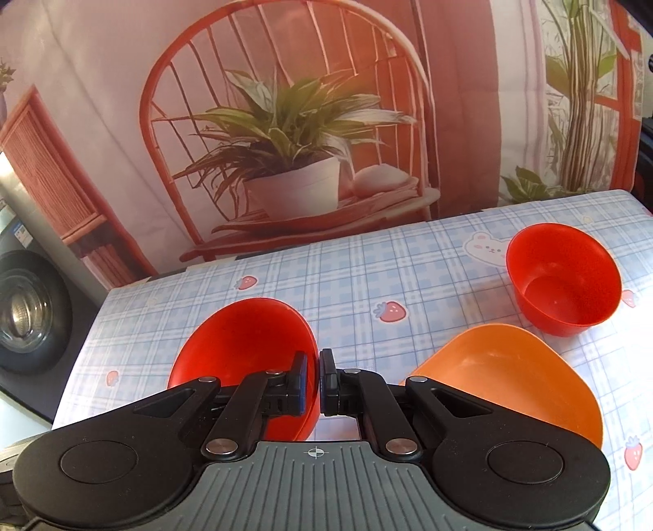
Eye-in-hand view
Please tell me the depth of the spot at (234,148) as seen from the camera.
roughly 39.3 cm

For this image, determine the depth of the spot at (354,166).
roughly 42.0 cm

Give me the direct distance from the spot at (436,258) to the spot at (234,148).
roughly 30.5 cm

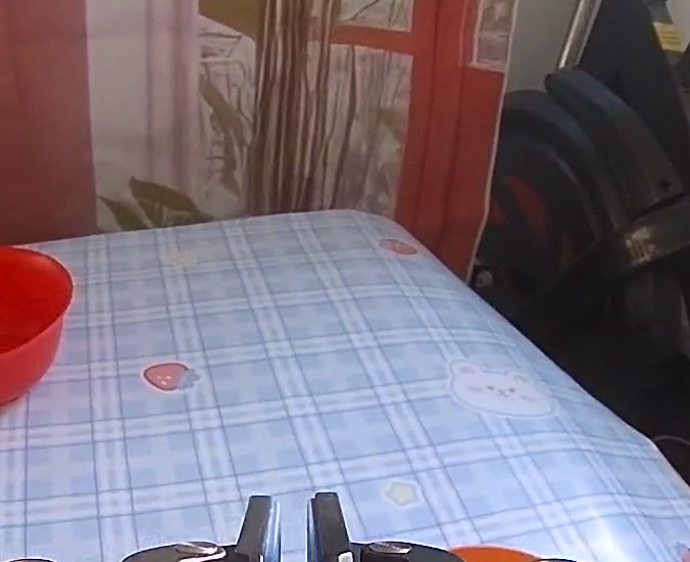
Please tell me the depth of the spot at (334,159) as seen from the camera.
roughly 71.1 cm

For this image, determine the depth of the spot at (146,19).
roughly 59.5 cm

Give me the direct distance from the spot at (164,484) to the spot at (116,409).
roughly 6.3 cm

